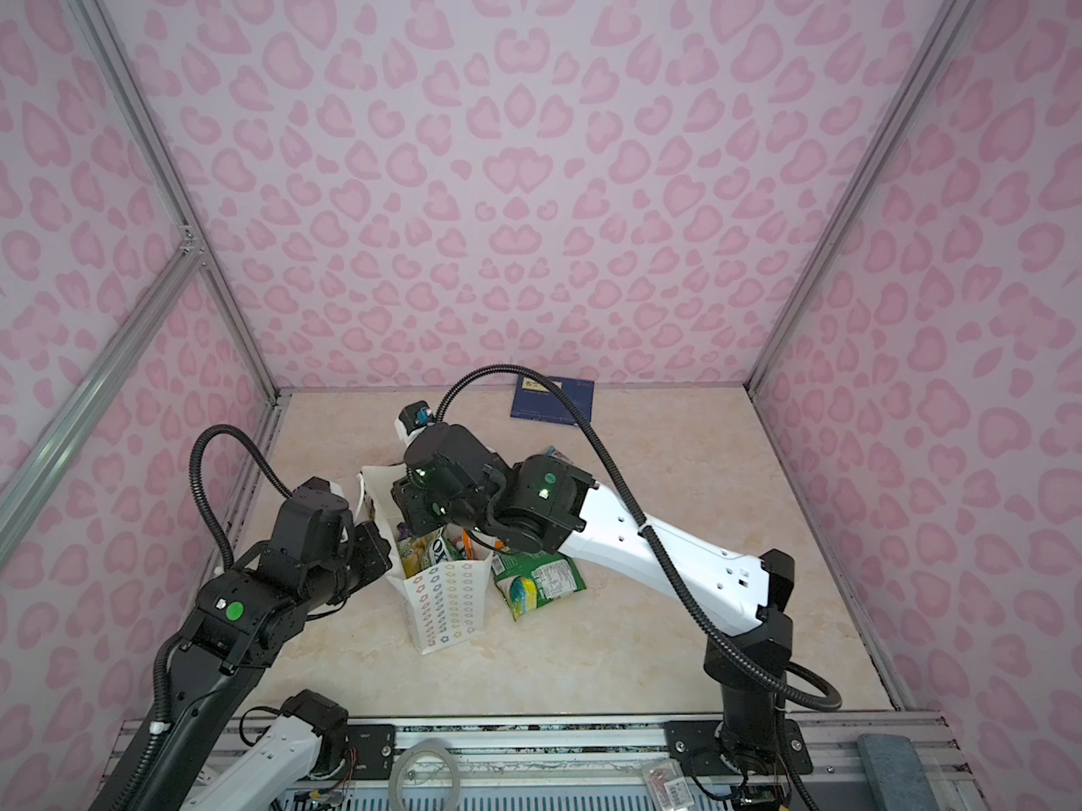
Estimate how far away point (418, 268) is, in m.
1.025
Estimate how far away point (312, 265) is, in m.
1.012
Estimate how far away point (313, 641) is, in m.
0.854
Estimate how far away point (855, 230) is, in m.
0.933
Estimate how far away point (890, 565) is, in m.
0.882
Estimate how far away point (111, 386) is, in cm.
71.3
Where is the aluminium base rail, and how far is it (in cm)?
(582, 763), 74.3 cm
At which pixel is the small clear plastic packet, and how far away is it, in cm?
(666, 784), 69.9 cm
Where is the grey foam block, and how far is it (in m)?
(897, 778), 0.700 m
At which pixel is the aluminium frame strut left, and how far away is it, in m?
(184, 254), 0.902 m
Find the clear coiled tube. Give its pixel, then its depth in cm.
(439, 748), 70.8 cm
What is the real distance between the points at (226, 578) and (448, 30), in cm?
79.7
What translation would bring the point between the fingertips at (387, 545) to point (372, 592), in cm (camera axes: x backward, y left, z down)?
6.8, 0.5, 4.4
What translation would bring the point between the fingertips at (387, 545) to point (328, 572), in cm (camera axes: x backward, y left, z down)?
16.5, 3.0, -0.7
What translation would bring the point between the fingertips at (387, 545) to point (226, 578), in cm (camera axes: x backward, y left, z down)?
24.3, 9.8, -2.4
